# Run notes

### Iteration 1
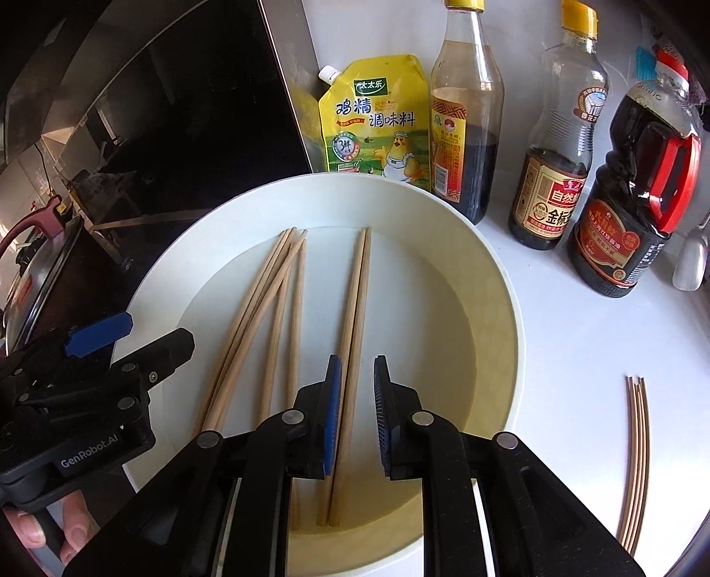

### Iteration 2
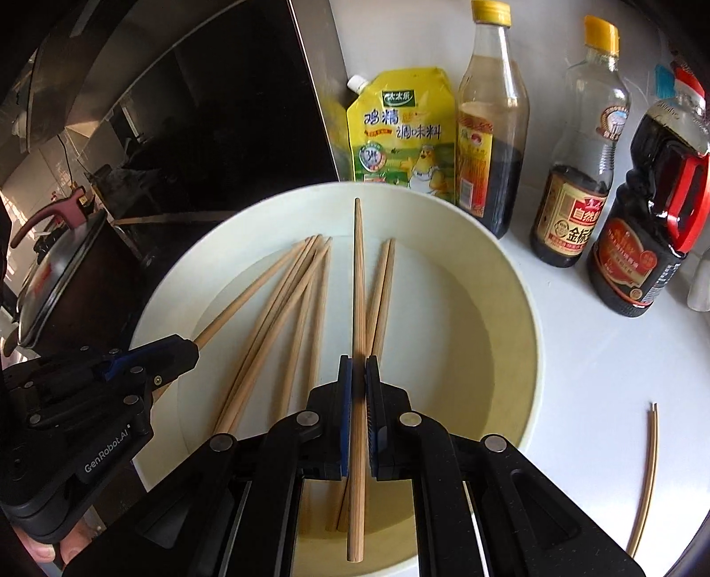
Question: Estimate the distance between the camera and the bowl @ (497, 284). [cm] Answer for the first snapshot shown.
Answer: I'd say 14.2 cm.

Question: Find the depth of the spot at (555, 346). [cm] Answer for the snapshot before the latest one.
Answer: Looks like 18.7 cm.

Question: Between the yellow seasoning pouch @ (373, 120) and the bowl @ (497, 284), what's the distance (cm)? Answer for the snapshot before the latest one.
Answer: It comes to 23.3 cm.

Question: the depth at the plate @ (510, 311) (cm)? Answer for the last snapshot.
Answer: Estimated at 15.0 cm.

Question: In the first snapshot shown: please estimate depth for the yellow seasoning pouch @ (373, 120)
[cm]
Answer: Looks like 25.6 cm.

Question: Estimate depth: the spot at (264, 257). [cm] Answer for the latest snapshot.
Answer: Estimated at 27.3 cm.

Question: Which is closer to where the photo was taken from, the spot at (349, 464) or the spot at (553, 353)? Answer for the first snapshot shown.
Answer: The spot at (349, 464).

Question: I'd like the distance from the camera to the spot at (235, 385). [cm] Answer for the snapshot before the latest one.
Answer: I'd say 18.6 cm.

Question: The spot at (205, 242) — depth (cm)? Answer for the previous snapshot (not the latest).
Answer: That's 23.3 cm.

